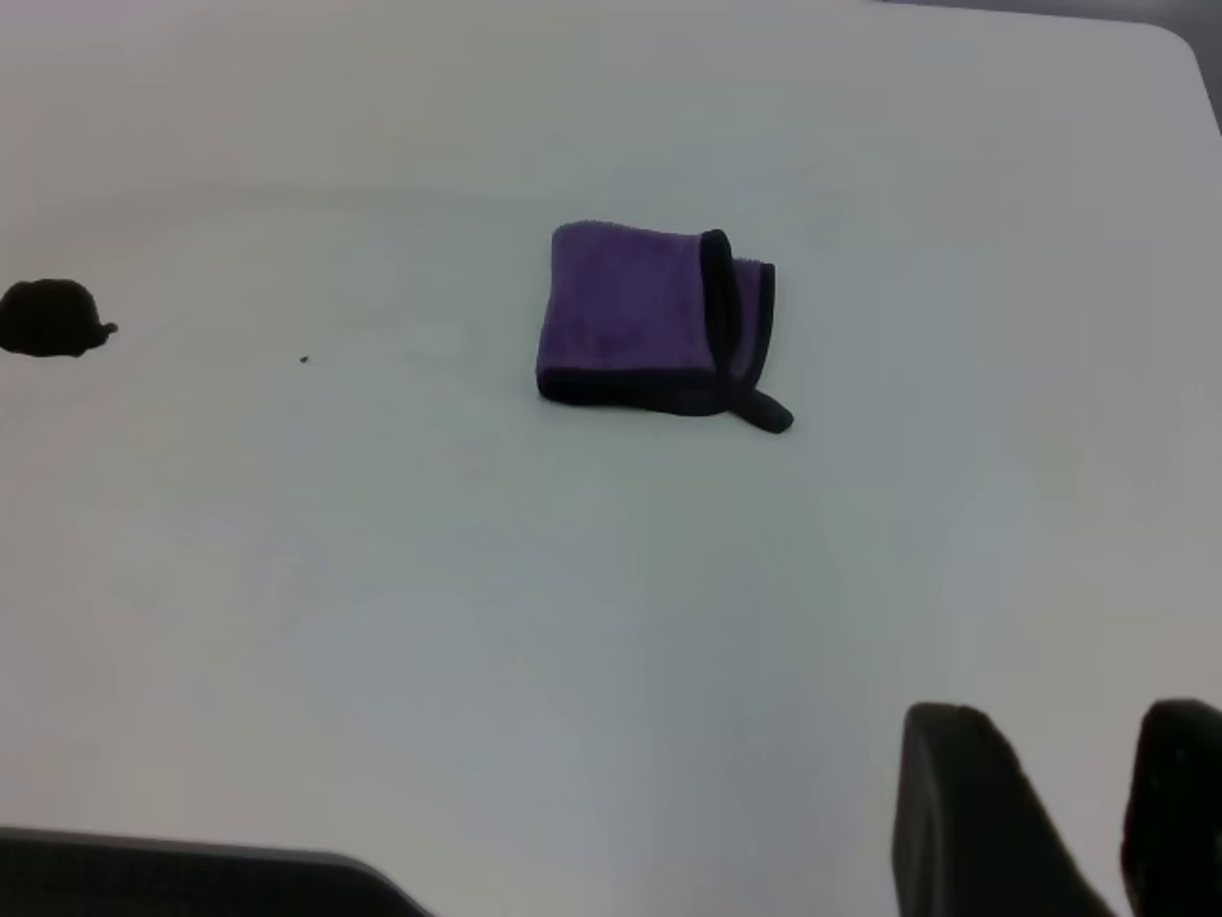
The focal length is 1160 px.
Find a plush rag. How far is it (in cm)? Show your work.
Pixel: (659, 323)
Opposite edges: (548, 307), (769, 335)
Size in pixels = sqrt((769 - 548)^2 + (335 - 307)^2) = 223 px
Physical size ≈ 11.5 cm
Depth = focal length * physical size / size in pixels = 1160 * 11.5 / 223 = 59.8 cm
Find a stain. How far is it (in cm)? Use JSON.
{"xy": [48, 316], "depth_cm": 60.4}
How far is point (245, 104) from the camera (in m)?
0.69
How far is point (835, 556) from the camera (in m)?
0.54
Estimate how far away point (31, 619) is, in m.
0.51
